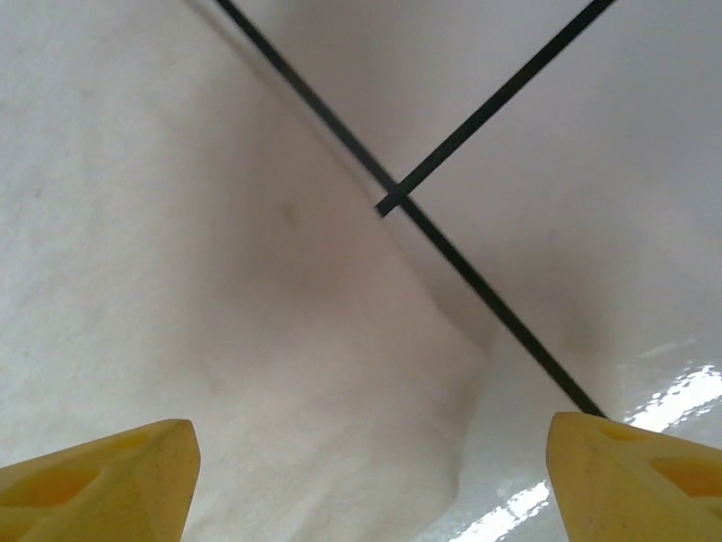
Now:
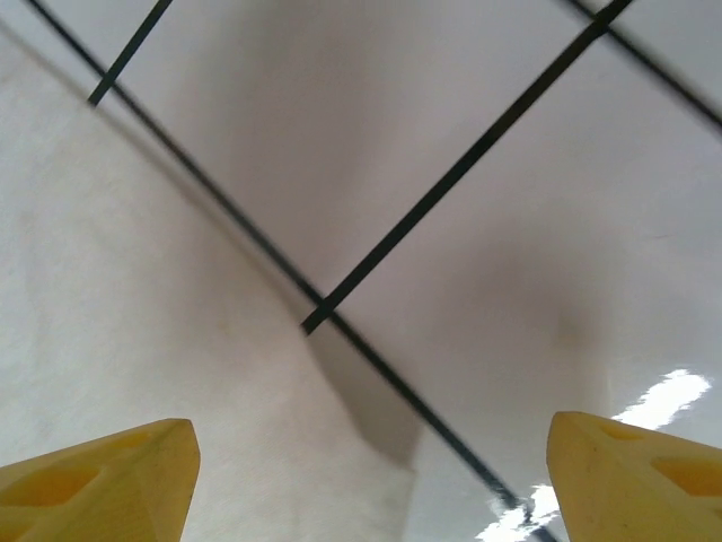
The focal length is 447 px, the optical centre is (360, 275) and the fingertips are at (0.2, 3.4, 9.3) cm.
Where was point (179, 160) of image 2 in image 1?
[249, 37]
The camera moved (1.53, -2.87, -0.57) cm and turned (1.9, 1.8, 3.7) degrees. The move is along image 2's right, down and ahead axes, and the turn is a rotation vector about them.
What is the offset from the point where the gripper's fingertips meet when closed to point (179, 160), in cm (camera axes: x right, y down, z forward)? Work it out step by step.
In image 1: (249, 37)
Lens distortion: small
Corrected for the turn = (249, 37) rotated by (-1.9, -1.8, -3.7) degrees = (221, 62)
Shift in y = 62 − 160 = -98 px
Pixels from centre = 62 − 275 = -213 px
Depth = (focal length × move down − pixels from centre × move ahead) ÷ shift = (447 × (-2.87) − (-213) × (-0.57)) ÷ (-98) = (-1282.89 − 121.41) ÷ (-98) = -1404.3 ÷ (-98) = 14.3 cm
Right of the camera = (x − centre x) × depth ÷ focal length = (179 − 360) × 14.3 ÷ 447 = -5.8 cm
Down from the camera = (y − centre y) × depth ÷ focal length = (160 − 275) × 14.3 ÷ 447 = -3.7 cm
From the fingertips = (right, down, depth) − fingertips = (-5.8, -3.7, 14.3) − (0.2, 3.4, 9.3) = (-6.0, -7.1, 5.0) cm
Between the fingers? no
